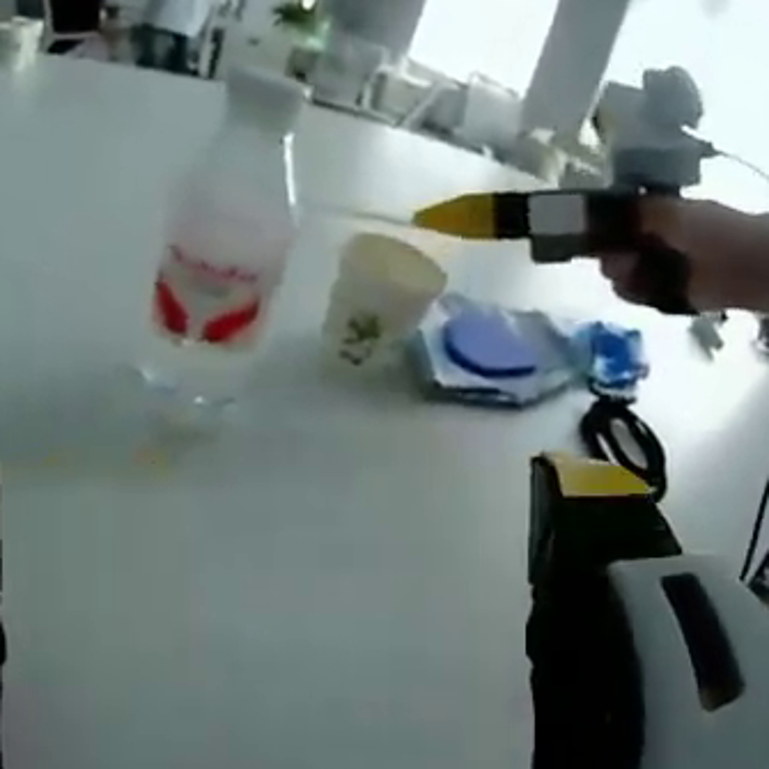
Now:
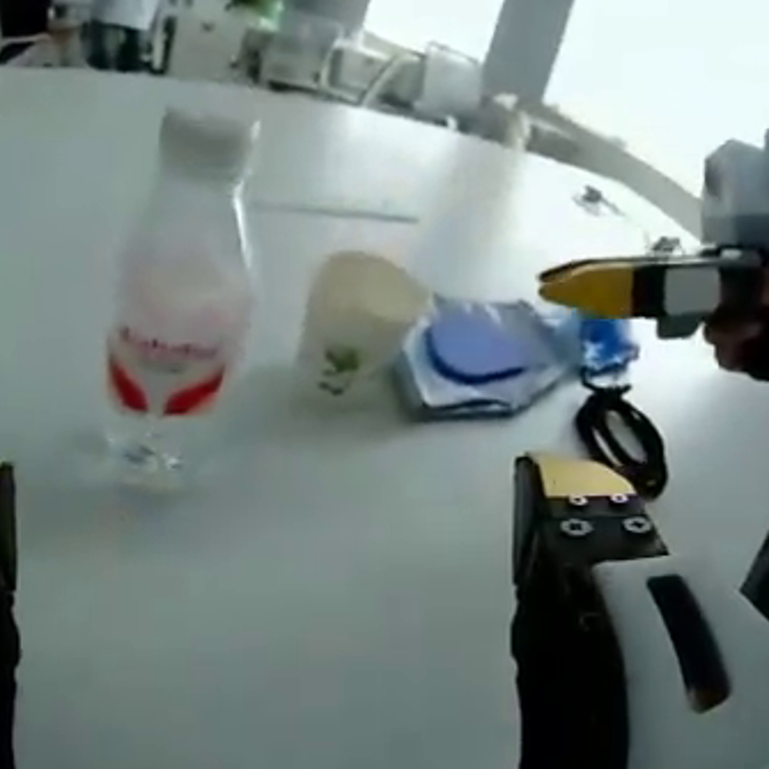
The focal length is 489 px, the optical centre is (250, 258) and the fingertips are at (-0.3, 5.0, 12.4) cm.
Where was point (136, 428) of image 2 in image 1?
[169, 366]
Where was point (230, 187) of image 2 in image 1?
[282, 137]
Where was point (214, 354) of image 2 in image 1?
[254, 280]
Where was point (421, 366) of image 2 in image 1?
[437, 353]
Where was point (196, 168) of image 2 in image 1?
[253, 118]
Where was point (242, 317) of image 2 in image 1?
[281, 254]
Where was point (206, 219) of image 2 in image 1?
[258, 164]
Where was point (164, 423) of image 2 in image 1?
[196, 364]
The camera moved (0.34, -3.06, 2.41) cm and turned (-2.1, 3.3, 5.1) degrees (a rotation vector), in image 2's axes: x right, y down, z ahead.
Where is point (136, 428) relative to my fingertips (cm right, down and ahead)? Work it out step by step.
Match in image 1: (169, 366)
Lens distortion: too large to triangulate
Depth ~ 19.3 cm
Right of the camera ~ -4.8 cm
Down from the camera ~ 7.1 cm
Offset = (right, down, depth) - fingertips = (-4.8, 7.1, 19.3) - (-0.3, 5.0, 12.4) = (-4.5, 2.1, 6.9) cm
Between the fingers? no
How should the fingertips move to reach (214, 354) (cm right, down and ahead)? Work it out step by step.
Match in image 1: (254, 280)
Lens distortion: small
Without the rotation = (254, 280) rotated by (2.1, -3.3, -5.1) degrees = (227, 263)
Parallax in y = 263 - 354 = -91 px
Pixels from centre = 263 - 258 = 5 px
Depth = (focal length * move down - pixels from centre * move ahead) / parallax = (489 * (-3.06) - 5 * 2.41) / (-91) = (-1496.34 - 12.05) / (-91) = -1508.39 / (-91) = 16.6 cm
Right of the camera = (x - centre x) * depth / focal length = (214 - 250) * 16.6 / 489 = -1.2 cm
Down from the camera = (y - centre y) * depth / focal length = (354 - 258) * 16.6 / 489 = 3.3 cm
Offset = (right, down, depth) - fingertips = (-1.2, 3.3, 16.6) - (-0.3, 5.0, 12.4) = (-0.9, -1.7, 4.2) cm
Between the fingers? no
